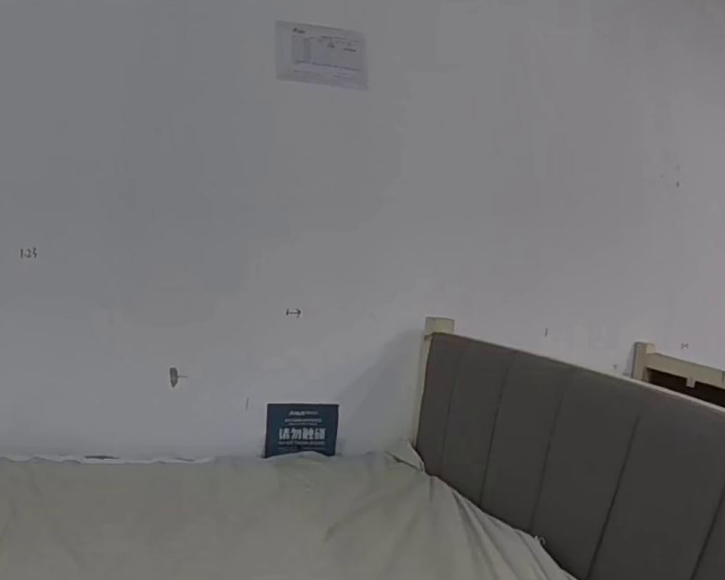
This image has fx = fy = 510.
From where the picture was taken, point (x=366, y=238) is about 49.1 inches away.
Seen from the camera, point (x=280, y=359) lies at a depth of 46.2 inches.
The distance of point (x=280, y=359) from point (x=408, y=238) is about 17.1 inches.
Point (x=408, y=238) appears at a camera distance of 50.7 inches.
